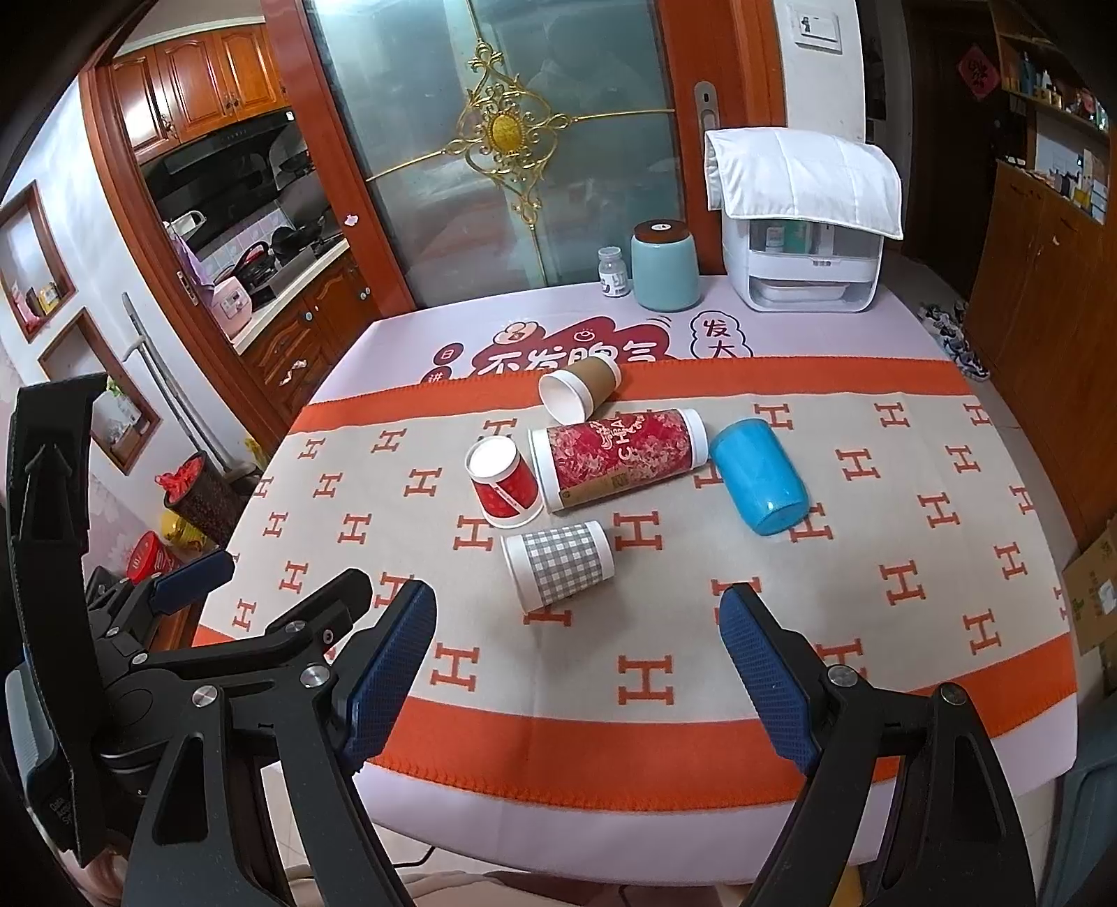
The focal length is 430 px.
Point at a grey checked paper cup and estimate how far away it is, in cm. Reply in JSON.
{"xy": [552, 565], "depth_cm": 34.1}
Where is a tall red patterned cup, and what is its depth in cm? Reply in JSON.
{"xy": [587, 461], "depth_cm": 39.0}
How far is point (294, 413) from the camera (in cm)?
139.2
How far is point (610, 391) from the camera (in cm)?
51.3
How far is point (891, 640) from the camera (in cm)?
28.7
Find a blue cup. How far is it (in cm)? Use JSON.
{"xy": [762, 480], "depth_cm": 36.1}
